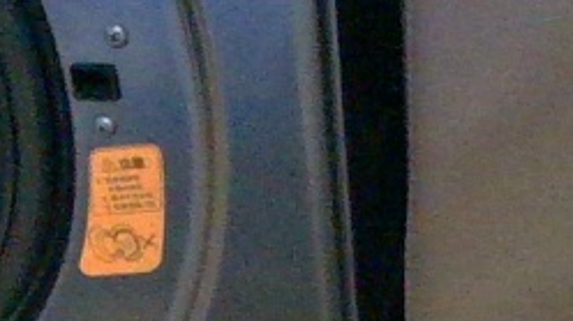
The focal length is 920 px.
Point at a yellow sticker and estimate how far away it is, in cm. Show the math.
Pixel: (123, 211)
Edges: (88, 210), (165, 210)
Apparent size = 165 - 88 = 77 px
Real size ≈ 3.3 cm
Distance = focal length × real size / apparent size = 920 × 3.3 / 77 = 39.4 cm
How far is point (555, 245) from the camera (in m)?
0.387
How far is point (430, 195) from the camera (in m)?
0.388
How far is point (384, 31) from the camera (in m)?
0.370
